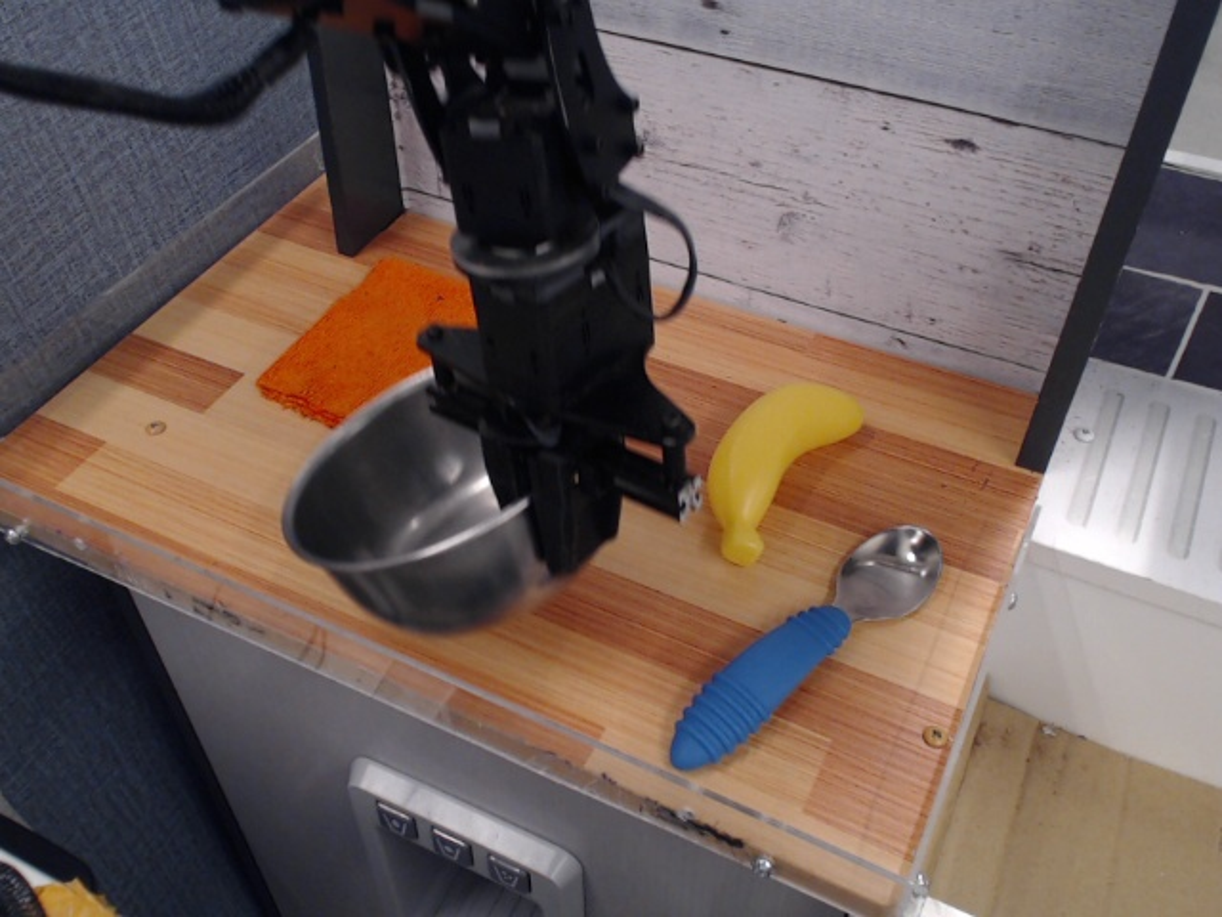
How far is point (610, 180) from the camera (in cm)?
29.9
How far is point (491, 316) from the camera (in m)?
0.317
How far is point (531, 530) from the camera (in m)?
0.364
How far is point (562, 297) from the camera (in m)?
0.306
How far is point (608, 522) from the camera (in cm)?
36.5
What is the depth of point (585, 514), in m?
0.339
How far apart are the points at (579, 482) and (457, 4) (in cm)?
14.1
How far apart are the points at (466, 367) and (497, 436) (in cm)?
2.2
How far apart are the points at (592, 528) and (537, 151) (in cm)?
12.6
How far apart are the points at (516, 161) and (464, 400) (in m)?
0.098
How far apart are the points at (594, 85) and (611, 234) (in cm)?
4.4
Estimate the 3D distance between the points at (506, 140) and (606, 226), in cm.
4.2
